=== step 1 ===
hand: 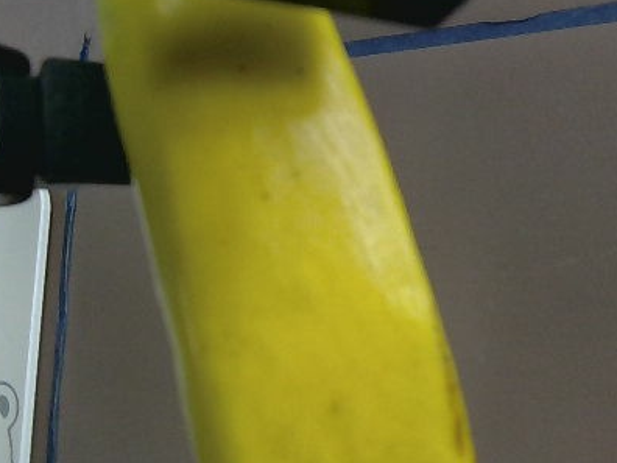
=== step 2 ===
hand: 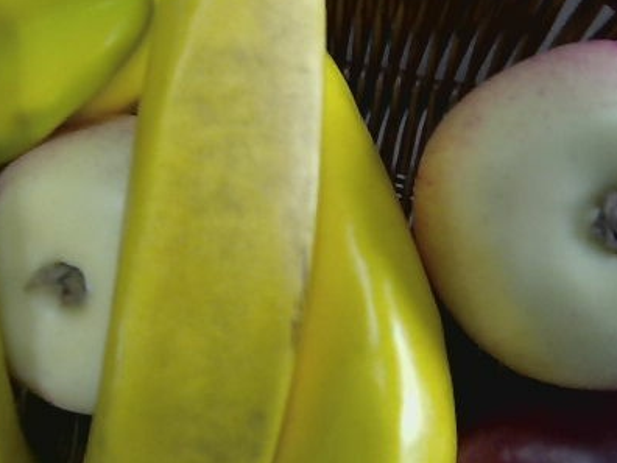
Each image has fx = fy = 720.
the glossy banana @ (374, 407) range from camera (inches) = 5
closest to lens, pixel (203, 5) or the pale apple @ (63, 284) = pixel (203, 5)
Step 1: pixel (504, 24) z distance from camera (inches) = 15
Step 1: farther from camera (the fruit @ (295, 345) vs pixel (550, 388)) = pixel (550, 388)
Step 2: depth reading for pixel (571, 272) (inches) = 6
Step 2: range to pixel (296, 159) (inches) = 5
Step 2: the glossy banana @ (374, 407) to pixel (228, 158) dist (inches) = 2
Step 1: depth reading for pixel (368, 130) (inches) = 5
